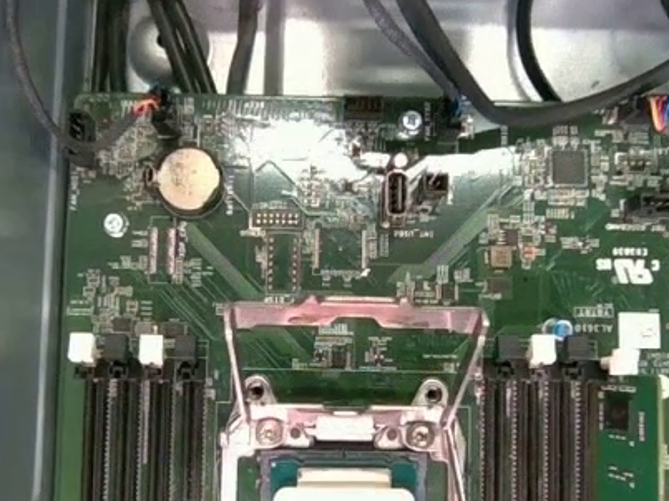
Q1. If I drew a straight line from the motherboard @ (289, 193) to the cpu cover @ (357, 314), how long would it be?
A1. Approx. 45 millimeters.

Q2. Say the depth of point (138, 302).
A2. Approx. 207 millimeters.

Q3. What depth would a depth sensor at the camera report for the cpu cover @ (357, 314)?
A3. Approx. 208 millimeters.

